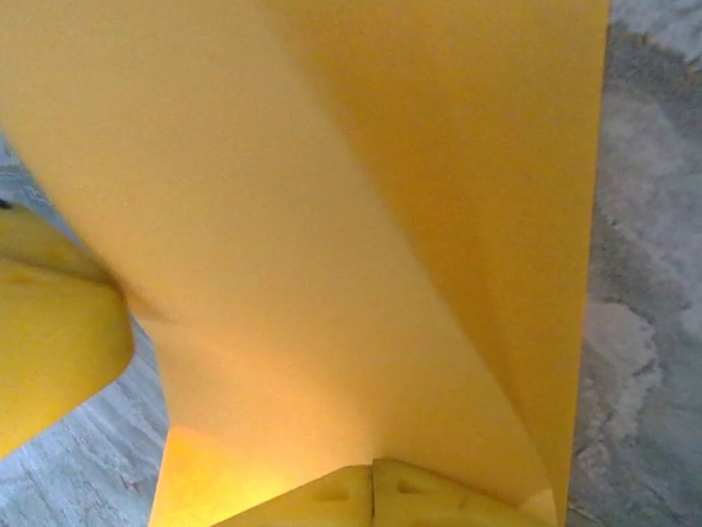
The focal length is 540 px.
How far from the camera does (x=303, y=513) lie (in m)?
0.072

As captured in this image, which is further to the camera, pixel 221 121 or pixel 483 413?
pixel 221 121

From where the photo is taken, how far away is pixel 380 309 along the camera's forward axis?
3.35 inches

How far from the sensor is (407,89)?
0.245 feet

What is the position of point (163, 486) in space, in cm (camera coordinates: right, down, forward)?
(-5.0, 5.9, 14.2)

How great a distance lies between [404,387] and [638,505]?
3.6 cm

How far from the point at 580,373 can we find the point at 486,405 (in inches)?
0.58

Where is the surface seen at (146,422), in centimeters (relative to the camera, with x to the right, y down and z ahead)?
(-5.6, 4.3, 14.7)

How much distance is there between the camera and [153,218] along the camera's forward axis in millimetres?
123

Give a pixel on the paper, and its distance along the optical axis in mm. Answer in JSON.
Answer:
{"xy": [339, 189], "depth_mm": 86}

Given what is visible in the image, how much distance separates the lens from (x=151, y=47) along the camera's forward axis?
11.1 centimetres

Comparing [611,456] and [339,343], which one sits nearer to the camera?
[611,456]

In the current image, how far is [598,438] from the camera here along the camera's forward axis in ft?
0.221

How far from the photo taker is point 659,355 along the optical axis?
61 millimetres

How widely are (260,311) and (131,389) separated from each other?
68 mm

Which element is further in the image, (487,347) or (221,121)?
(221,121)

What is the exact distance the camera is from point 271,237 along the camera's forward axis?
0.098 metres

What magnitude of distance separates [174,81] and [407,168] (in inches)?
2.25
